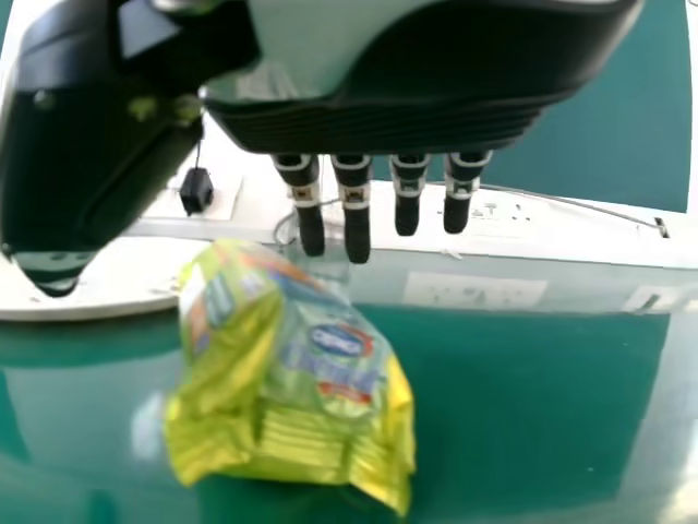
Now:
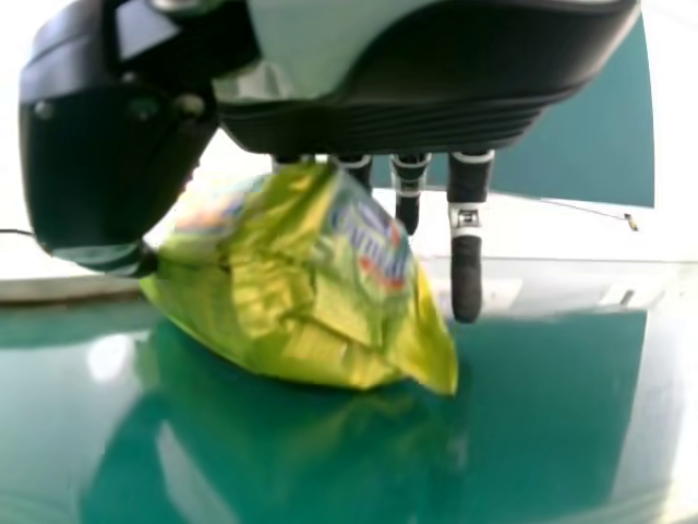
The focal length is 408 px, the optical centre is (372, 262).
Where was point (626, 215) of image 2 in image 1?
[657, 220]
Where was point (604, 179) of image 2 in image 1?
[637, 182]
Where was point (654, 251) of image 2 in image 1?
[683, 259]
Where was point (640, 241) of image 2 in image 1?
[672, 249]
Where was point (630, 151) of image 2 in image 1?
[666, 153]
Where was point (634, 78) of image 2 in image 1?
[672, 78]
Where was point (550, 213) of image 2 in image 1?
[580, 215]
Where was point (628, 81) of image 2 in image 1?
[667, 81]
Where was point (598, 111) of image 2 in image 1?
[634, 112]
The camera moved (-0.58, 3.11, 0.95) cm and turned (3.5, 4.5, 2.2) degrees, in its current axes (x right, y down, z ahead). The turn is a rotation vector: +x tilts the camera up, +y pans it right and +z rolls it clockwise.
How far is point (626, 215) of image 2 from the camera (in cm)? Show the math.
Match in image 1: (657, 220)
Lens distortion: too large to triangulate
Depth ~ 64.7 cm
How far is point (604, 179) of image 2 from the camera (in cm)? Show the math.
Match in image 1: (637, 182)
Lens distortion: too large to triangulate
Depth ~ 67.7 cm
